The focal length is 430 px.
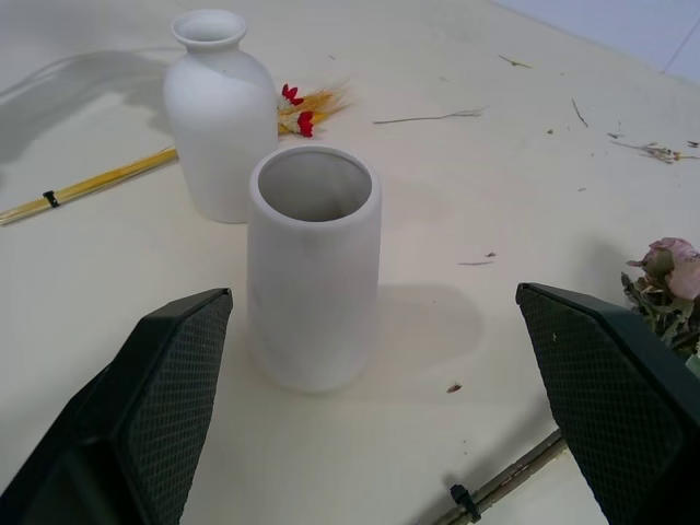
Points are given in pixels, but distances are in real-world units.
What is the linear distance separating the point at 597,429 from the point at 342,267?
12.4 cm

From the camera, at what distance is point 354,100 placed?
0.436m

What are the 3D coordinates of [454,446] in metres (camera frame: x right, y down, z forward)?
(0.058, 0.096, 0.222)

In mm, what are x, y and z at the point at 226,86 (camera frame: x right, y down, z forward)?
(-71, -106, 264)

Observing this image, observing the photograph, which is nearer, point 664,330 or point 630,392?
point 630,392

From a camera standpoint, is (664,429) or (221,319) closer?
(664,429)

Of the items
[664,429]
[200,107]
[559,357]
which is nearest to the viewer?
[664,429]

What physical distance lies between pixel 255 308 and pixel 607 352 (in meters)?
0.171

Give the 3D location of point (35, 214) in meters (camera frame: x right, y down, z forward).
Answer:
(-0.229, -0.034, 0.321)

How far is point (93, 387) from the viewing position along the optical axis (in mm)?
65

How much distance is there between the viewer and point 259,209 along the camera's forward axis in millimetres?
180

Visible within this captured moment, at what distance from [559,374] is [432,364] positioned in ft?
0.558

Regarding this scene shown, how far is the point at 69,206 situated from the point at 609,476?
37.1 cm

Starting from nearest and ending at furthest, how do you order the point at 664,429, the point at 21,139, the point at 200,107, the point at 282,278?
the point at 664,429 < the point at 282,278 < the point at 200,107 < the point at 21,139

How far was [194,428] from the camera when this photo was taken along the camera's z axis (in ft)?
0.256

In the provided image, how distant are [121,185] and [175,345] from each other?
0.325 metres

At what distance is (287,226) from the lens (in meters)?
0.174

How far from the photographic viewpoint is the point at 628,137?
0.430 metres

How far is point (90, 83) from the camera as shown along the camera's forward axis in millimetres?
439

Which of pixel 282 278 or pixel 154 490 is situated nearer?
pixel 154 490

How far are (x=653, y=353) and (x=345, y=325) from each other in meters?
0.151

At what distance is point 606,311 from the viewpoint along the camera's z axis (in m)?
0.075

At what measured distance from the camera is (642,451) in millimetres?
62
